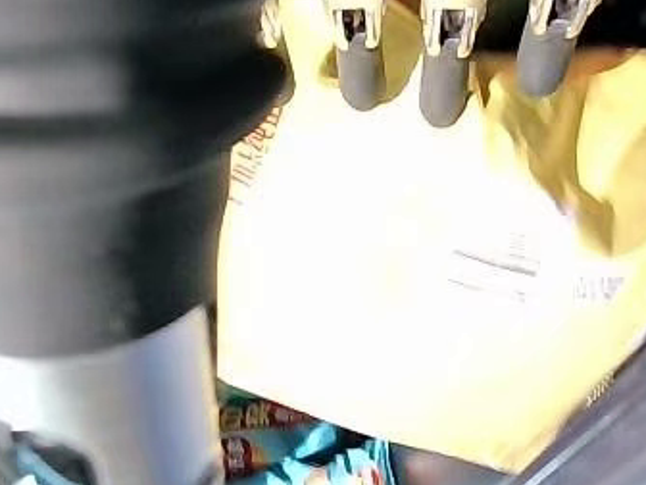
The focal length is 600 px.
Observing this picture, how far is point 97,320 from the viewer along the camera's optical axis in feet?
0.23

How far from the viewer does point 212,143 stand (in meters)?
0.06

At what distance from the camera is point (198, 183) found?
0.212 feet

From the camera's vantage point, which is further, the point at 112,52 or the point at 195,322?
the point at 195,322

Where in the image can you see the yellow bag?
[483, 255]

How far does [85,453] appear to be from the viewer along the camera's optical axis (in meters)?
0.08

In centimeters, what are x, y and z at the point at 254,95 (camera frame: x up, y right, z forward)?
(1.5, -0.7, 6.3)

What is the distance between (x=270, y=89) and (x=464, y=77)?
0.12 meters

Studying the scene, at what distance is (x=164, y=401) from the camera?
0.08m

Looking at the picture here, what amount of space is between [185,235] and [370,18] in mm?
108

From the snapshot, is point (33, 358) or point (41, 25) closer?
point (41, 25)

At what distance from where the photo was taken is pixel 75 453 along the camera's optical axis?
8.0cm

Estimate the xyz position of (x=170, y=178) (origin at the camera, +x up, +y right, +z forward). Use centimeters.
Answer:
(0.6, -1.5, 6.1)

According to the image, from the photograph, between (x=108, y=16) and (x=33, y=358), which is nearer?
(x=108, y=16)

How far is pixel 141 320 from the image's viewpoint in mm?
71

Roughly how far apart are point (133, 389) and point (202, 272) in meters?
0.02

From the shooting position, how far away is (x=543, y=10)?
14.0cm

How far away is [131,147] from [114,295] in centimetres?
1.8
